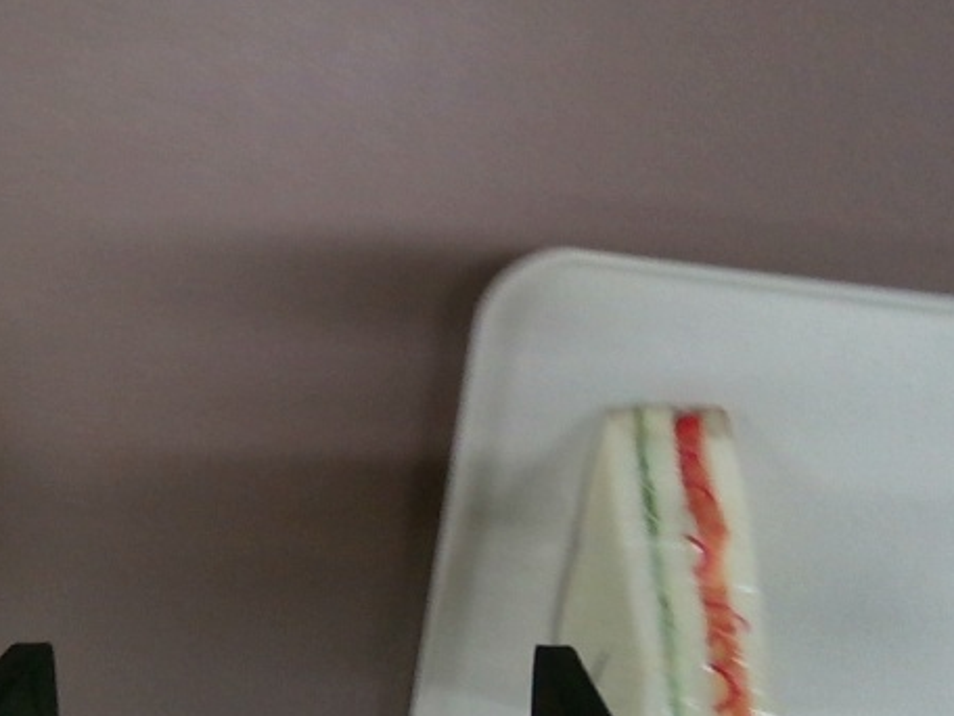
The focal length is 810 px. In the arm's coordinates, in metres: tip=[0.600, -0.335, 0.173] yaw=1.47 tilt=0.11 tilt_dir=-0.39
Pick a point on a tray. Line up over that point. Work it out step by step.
Tray: pixel (873, 400)
Spot straight below the gripper: (342, 407)
Gap right in the image ≈ 0.216 m
Gap up in the image ≈ 0.003 m
Image right, in the arm's axes = (cos(yaw), sin(yaw)) = (cos(1.47), sin(1.47)) = (0.101, 0.995)
Image up, in the arm's axes = (-sin(yaw), cos(yaw)) = (-0.995, 0.101)
Move = gap right × image right + gap up × image up = 0.216 × (0.101, 0.995) + 0.003 × (-0.995, 0.101) = (0.019, 0.215) m
Goal = tip + move = (0.600, -0.335) + (0.019, 0.215) = (0.619, -0.120) m
Distance to move = √(0.019² + 0.215²) = 0.216 m
Lined up before moving (within 0.02 m)? 0.216 ≥ 0.02, so no
